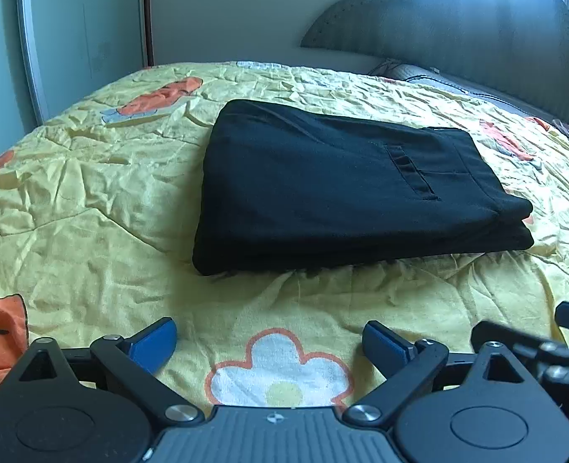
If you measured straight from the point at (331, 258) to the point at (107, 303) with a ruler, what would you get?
They're about 13.3 centimeters apart.
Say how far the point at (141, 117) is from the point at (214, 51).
About 121.2 centimeters, straight-line.
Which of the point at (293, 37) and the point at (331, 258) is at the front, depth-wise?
The point at (331, 258) is closer.
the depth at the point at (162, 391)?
I'd say 6.4 centimeters.
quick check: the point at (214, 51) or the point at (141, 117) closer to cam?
I'd say the point at (141, 117).
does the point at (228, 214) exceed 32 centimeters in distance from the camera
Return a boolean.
false
